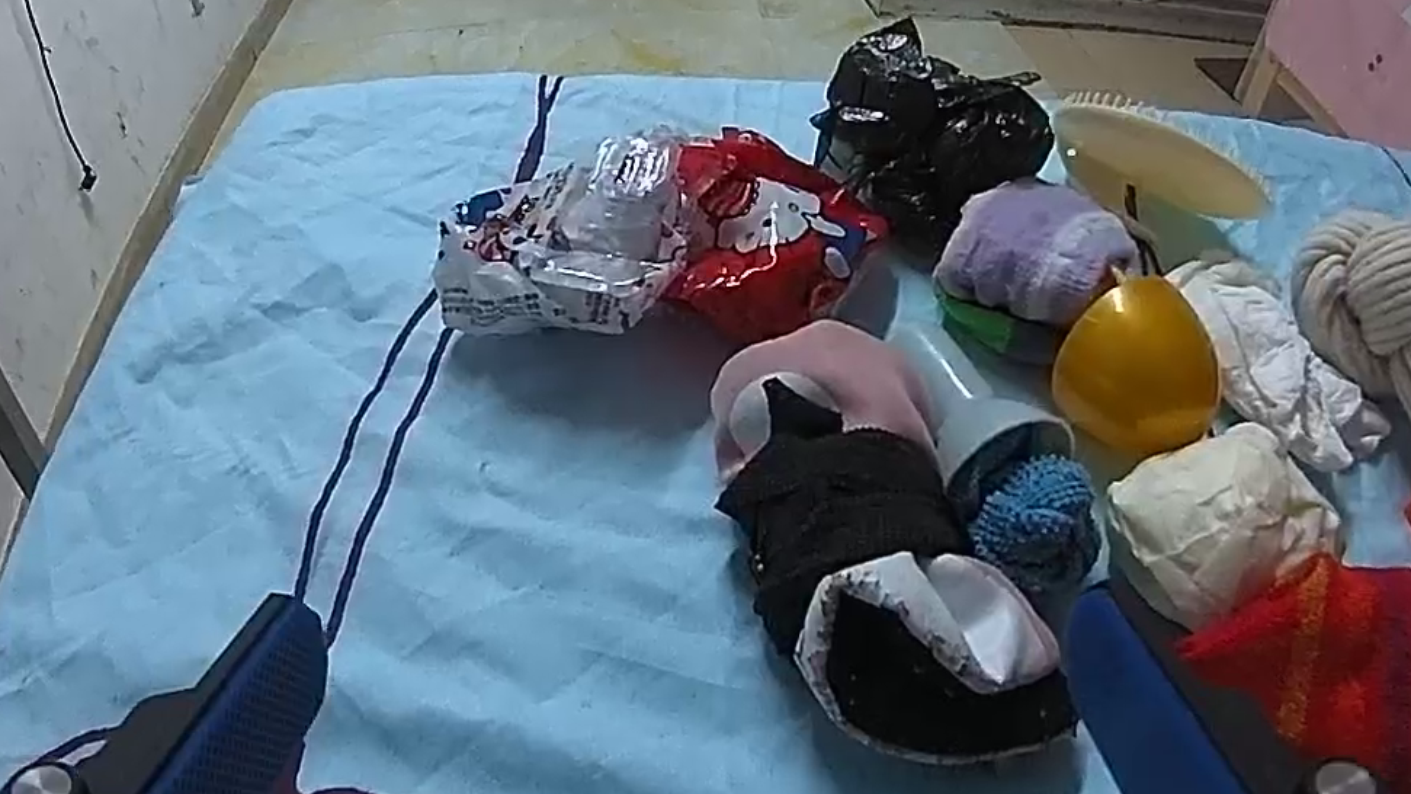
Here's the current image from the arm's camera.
Starting at the red snack bag at column 783, row 234 in the picture, would you move down or up to reach the yellow ball at column 1138, row 378? Answer in JSON. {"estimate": "down"}
In this image, would the red snack bag at column 783, row 234 be right or left of the yellow ball at column 1138, row 378? Answer in JSON. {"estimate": "left"}
To reach the black plastic bag at column 920, row 135, which vertical direction in the picture must the yellow ball at column 1138, row 378 travel? Answer in JSON. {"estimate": "up"}
To reach the yellow ball at column 1138, row 378, does the black plastic bag at column 920, row 135 need to go left or right, judging by the image? Answer in JSON. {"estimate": "right"}
